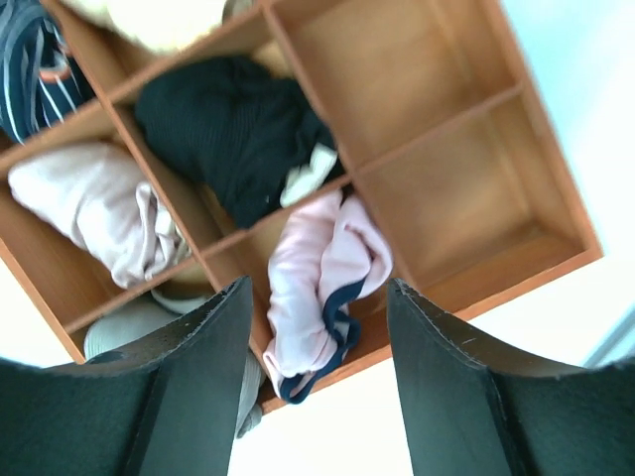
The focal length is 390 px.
<question>Say whether the spot at pixel <435, 319> sits closer to the lens than the spot at pixel <302, 441> does.</question>
<answer>yes</answer>
<question>Tell me the distance from the camera to the spot at pixel <362, 14>. A rough figure will do. Tell me briefly.</question>
<answer>Around 20 cm.</answer>
<question>what depth is the spot at pixel <503, 288> at
A rough figure will do. Tell me briefly.</question>
<answer>Roughly 19 cm.</answer>
<question>How far from the spot at pixel <595, 16> is the spot at pixel <535, 130>? A rough figure will do. Tell me briefly.</question>
<answer>Estimated: 9 cm.</answer>
<question>Is the spot at pixel <595, 16> further away from the camera than the spot at pixel <535, 130>?</question>
<answer>yes</answer>
<question>need distance the spot at pixel <302, 441> to the spot at pixel <362, 14>
A rough figure will do. Tell me briefly.</question>
<answer>Around 26 cm.</answer>
<question>Less than 7 cm from the camera: is that where the spot at pixel <201, 441> is?</question>
<answer>no</answer>
